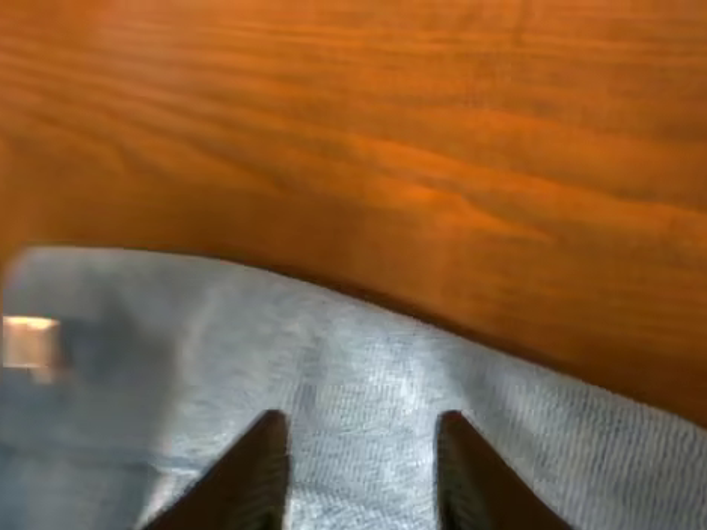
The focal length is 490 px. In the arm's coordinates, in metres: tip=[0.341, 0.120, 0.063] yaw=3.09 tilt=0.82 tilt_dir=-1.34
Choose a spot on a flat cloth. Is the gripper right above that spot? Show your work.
Flat cloth: at (380, 392)
Going straight down, the gripper lands at: (423, 448)
Gap right in the image ≈ -0.014 m
Gap up in the image ≈ 0.018 m
Image right, in the arm's axes = (cos(yaw), sin(yaw)) = (cos(3.09), sin(3.09)) = (-0.999, 0.052)
Image up, in the arm's axes = (-sin(yaw), cos(yaw)) = (-0.052, -0.999)
Move = gap right × image right + gap up × image up = -0.014 × (-0.999, 0.052) + 0.018 × (-0.052, -0.999) = (0.013, -0.019) m
Target = tip + move = (0.341, 0.120) + (0.013, -0.019) = (0.354, 0.101) m
Distance to move = √(0.013² + (-0.019)²) = 0.023 m
Lined up (within 0.02 m)? 0.023 ≥ 0.02, so no
